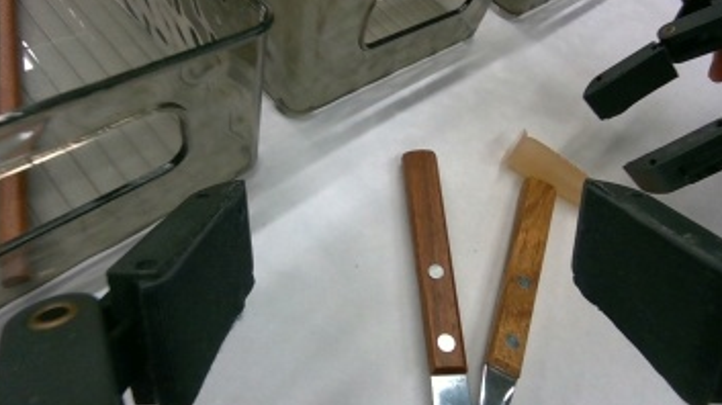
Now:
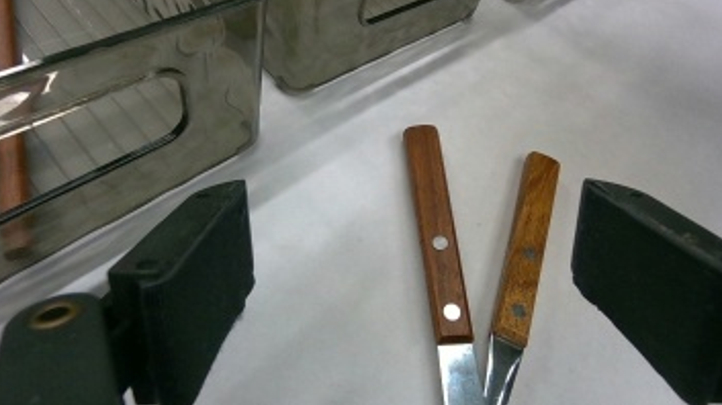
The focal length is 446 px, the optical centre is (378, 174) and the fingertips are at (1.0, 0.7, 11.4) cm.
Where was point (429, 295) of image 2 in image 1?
[424, 325]
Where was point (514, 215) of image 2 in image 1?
[510, 242]
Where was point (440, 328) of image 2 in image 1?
[434, 359]
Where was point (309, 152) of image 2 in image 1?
[308, 176]
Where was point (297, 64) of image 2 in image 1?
[298, 86]
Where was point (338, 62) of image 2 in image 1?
[338, 84]
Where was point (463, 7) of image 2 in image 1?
[464, 28]
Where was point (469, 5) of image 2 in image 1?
[470, 26]
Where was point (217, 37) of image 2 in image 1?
[219, 69]
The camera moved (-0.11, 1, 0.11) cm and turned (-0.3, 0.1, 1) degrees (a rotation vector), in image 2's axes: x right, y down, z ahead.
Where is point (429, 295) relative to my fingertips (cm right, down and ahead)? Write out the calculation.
In image 1: (424, 325)
Lens distortion: small
Without the rotation = (424, 325) rotated by (0.3, -0.1, -1) degrees = (426, 322)
Shift in y = 322 − 295 = 27 px
Pixels from centre = 322 − 174 = 148 px
Depth = (focal length × move down − pixels from centre × move ahead) ÷ shift = (446 × 1 − 148 × 0.11) ÷ 27 = (446 − 16.28) ÷ 27 = 429.72 ÷ 27 = 15.9 cm
Right of the camera = (x − centre x) × depth ÷ focal length = (429 − 378) × 15.9 ÷ 446 = 1.8 cm
Down from the camera = (y − centre y) × depth ÷ focal length = (295 − 174) × 15.9 ÷ 446 = 4.3 cm
From the fingertips = (right, down, depth) − fingertips = (1.8, 4.3, 15.9) − (1.0, 0.7, 11.4) = (0.8, 3.6, 4.5) cm
Between the fingers? no
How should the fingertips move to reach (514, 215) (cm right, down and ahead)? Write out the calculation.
In image 1: (510, 242)
Lens distortion: small
Without the rotation = (510, 242) rotated by (0.3, -0.1, -1) degrees = (510, 237)
Shift in y = 237 − 215 = 22 px
Pixels from centre = 237 − 174 = 63 px
Depth = (focal length × move down − pixels from centre × move ahead) ÷ shift = (446 × 1 − 63 × 0.11) ÷ 22 = (446 − 6.93) ÷ 22 = 439.07 ÷ 22 = 20.0 cm
Right of the camera = (x − centre x) × depth ÷ focal length = (514 − 378) × 20.0 ÷ 446 = 6.1 cm
Down from the camera = (y − centre y) × depth ÷ focal length = (215 − 174) × 20.0 ÷ 446 = 1.8 cm
From the fingertips = (right, down, depth) − fingertips = (6.1, 1.8, 20.0) − (1.0, 0.7, 11.4) = (5.1, 1.1, 8.6) cm
Between the fingers? no
